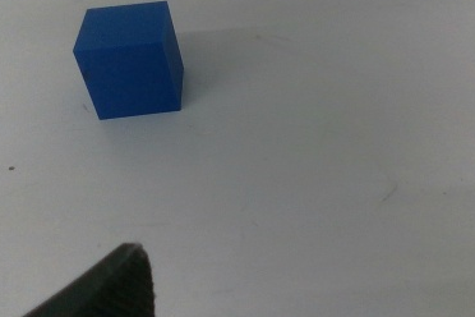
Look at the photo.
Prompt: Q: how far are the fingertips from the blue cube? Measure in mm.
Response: 256 mm.

